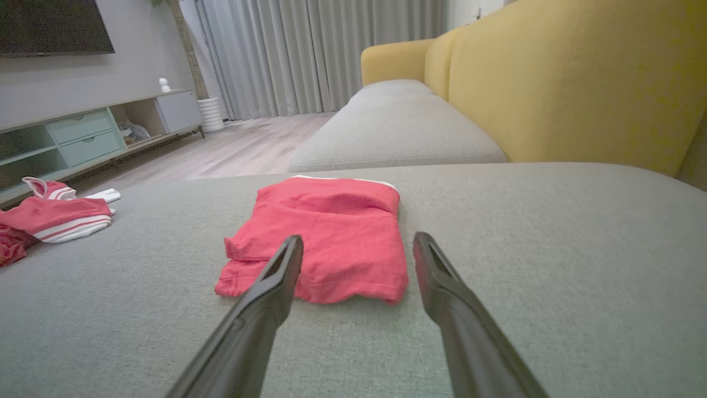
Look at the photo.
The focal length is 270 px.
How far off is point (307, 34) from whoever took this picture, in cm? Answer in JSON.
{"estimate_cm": 333.9}
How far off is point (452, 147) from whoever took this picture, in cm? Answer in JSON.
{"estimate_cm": 64.4}
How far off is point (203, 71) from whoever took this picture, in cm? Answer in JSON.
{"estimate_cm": 337.9}
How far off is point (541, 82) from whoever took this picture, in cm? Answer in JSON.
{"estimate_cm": 53.7}
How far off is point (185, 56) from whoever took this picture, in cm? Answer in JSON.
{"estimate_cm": 312.8}
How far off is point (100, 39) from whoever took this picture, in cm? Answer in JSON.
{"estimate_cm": 209.9}
